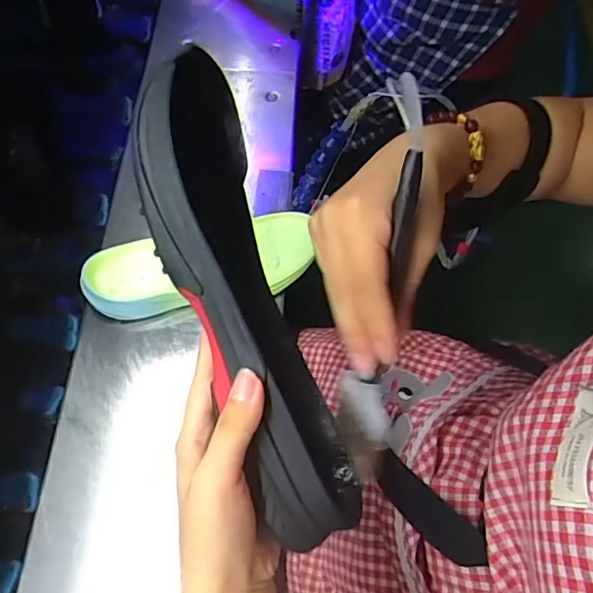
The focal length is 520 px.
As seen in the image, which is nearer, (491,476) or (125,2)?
(491,476)

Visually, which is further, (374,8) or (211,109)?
(374,8)

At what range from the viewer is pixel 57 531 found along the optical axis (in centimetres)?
52.7

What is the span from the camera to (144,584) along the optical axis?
0.53 m

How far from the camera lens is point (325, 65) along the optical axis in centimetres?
100.5

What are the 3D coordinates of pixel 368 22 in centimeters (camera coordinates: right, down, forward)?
(12.9, -48.8, 92.4)

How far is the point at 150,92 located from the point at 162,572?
0.47m

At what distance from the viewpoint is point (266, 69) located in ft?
2.72

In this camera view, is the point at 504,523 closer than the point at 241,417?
No

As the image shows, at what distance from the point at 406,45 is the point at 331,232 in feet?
2.51

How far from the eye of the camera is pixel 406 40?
35.15 inches

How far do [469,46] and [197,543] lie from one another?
0.89 metres

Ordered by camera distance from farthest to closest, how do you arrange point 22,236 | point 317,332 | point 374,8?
point 374,8, point 22,236, point 317,332

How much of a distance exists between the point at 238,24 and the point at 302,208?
413 mm

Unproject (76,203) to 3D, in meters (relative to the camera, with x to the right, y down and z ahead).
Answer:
(-0.335, -0.142, 0.790)

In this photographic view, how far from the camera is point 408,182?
0.828 ft

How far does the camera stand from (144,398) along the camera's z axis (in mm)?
597

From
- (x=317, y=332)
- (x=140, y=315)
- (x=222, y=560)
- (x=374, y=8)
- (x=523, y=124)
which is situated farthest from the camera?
(x=374, y=8)

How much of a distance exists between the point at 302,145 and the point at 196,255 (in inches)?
42.12

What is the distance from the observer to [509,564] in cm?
34.7

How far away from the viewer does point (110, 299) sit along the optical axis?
1.998 ft

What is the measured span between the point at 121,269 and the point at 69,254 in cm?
16.6

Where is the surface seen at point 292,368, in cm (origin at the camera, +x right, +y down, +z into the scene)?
(-0.3, 4.6, 32.9)
